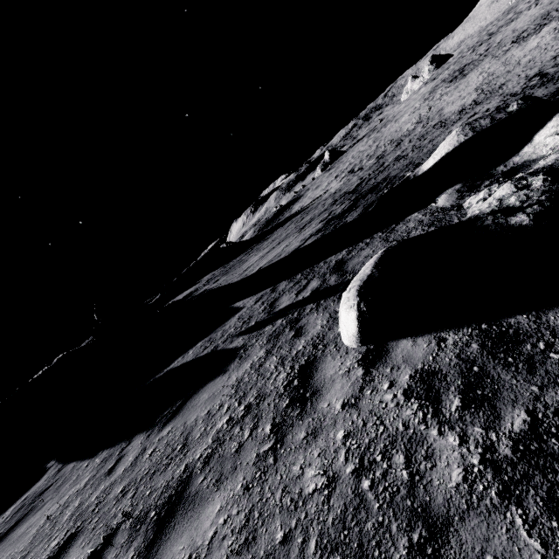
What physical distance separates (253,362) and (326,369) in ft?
6.37

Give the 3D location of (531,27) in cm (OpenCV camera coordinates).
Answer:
(2710, -2710, 3006)

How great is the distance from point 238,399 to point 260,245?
27215mm

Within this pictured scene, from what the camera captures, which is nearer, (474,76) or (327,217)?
(327,217)

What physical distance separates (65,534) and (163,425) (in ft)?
5.94

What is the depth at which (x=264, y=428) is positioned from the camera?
134 inches

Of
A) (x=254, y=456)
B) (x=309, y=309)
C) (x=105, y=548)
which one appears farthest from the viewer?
(x=309, y=309)

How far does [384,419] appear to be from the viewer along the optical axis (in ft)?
8.20

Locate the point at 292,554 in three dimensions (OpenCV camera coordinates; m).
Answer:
(0.09, 1.97, 2.00)

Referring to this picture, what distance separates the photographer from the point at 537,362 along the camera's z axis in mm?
2117

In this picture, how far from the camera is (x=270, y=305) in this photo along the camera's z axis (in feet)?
26.1

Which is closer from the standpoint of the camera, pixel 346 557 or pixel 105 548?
pixel 346 557

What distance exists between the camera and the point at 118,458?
5.27 meters

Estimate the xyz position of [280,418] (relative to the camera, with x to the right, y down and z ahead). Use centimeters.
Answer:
(2, 168, 337)

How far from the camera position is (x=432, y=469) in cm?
193

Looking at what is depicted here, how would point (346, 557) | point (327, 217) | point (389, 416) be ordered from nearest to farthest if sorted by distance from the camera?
point (346, 557) → point (389, 416) → point (327, 217)

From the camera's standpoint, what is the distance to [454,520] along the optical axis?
1.64m

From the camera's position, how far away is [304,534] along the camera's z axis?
207cm

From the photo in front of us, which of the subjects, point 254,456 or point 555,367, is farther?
point 254,456

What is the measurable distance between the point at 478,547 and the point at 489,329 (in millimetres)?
1767

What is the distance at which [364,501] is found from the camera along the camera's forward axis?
2014 mm

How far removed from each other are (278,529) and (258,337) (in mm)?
4141

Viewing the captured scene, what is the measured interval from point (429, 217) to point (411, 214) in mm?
1092
